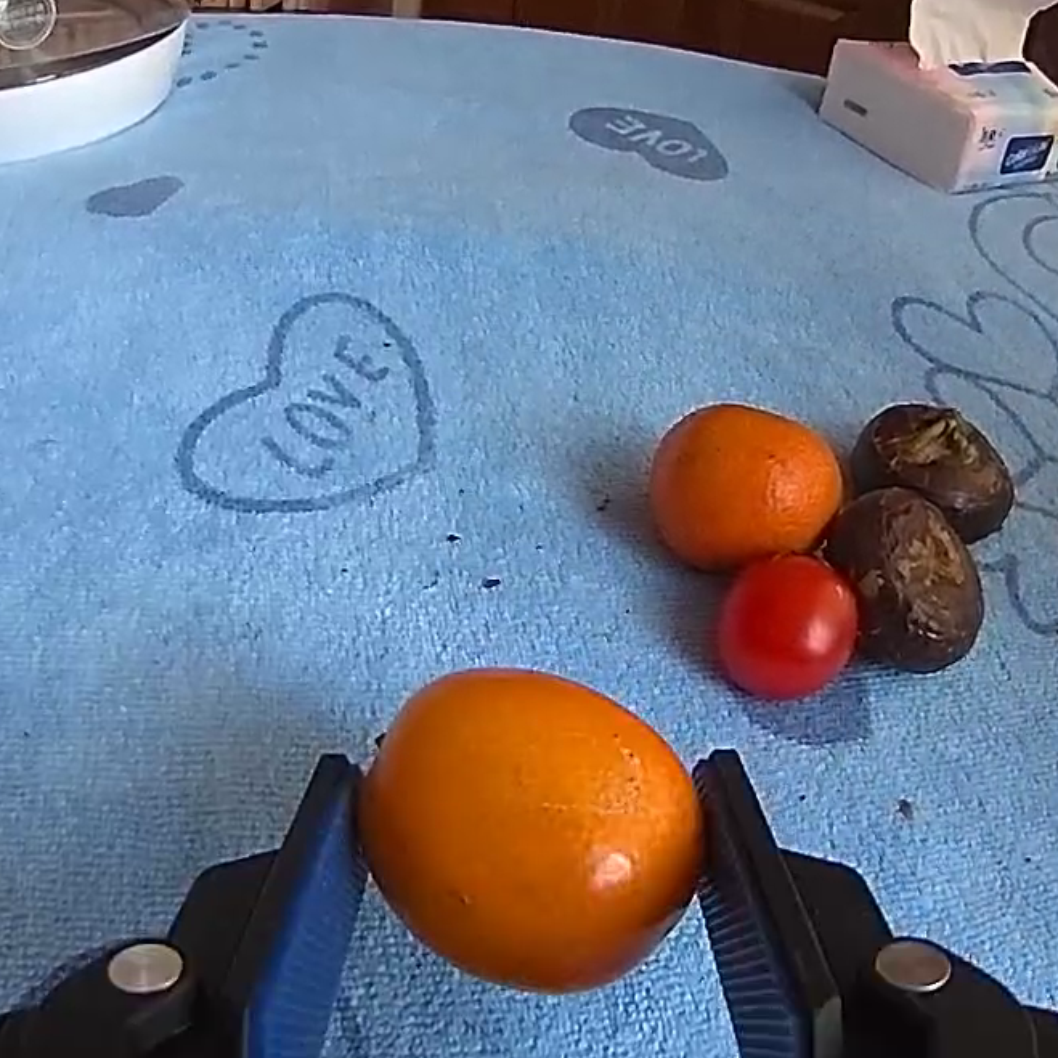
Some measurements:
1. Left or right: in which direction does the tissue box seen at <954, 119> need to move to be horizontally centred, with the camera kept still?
left
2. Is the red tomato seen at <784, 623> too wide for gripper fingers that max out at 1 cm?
yes
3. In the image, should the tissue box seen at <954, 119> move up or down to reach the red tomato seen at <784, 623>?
down
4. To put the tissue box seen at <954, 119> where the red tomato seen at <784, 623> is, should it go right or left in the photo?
left
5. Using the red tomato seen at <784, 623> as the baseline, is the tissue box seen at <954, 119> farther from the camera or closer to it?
farther
